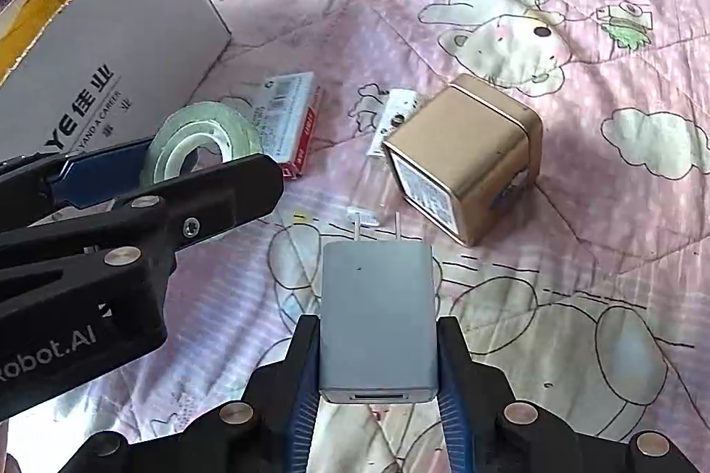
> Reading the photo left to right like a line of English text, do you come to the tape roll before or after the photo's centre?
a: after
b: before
b
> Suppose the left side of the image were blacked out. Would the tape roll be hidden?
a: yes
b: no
a
